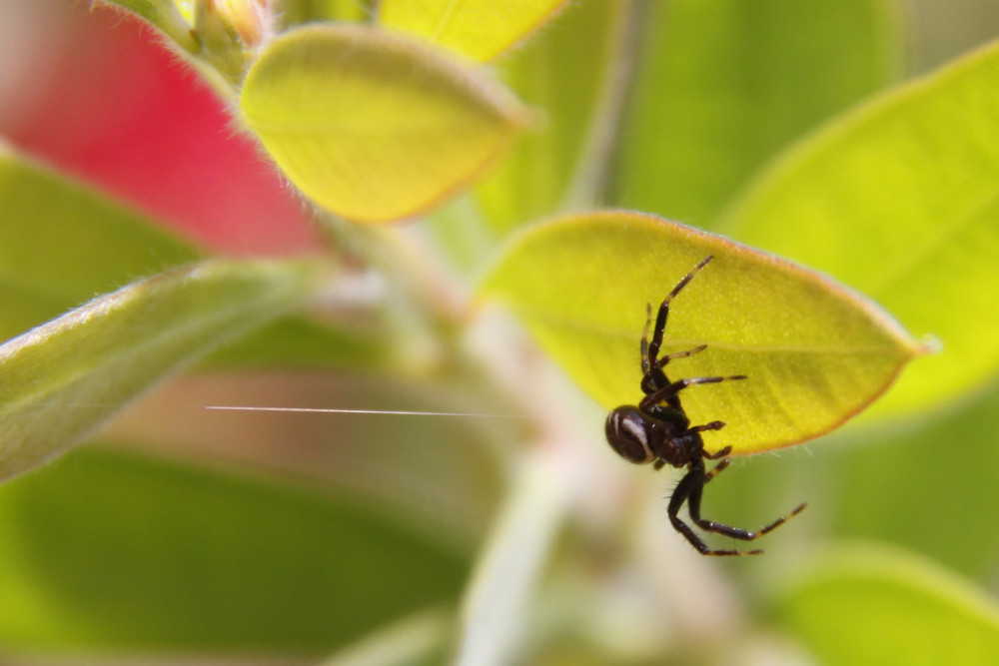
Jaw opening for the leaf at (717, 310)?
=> 0.2 inches
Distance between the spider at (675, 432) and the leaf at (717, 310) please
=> 0.7 inches
